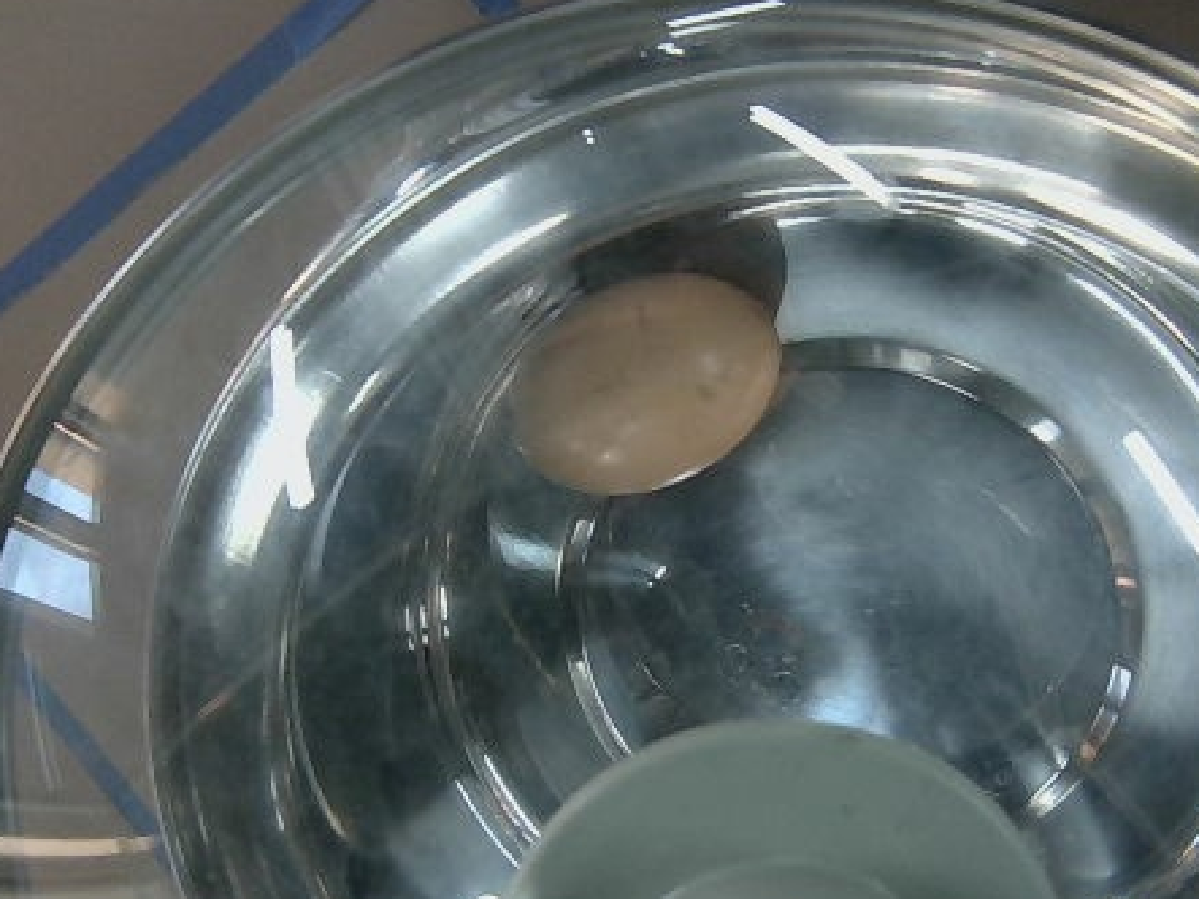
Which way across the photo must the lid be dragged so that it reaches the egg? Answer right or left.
left
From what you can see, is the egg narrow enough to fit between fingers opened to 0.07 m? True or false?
True
